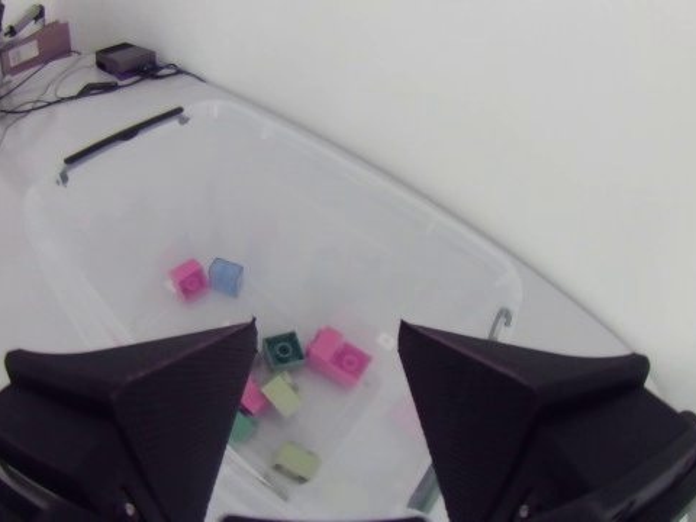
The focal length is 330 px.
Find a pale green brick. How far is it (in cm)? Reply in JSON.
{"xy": [295, 461], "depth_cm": 22.5}
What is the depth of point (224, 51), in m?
0.616
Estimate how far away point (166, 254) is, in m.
0.349
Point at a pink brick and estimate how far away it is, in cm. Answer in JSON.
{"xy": [187, 276], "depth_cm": 29.6}
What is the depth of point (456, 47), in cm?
36.9
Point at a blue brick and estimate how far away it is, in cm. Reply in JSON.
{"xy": [226, 273], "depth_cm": 31.0}
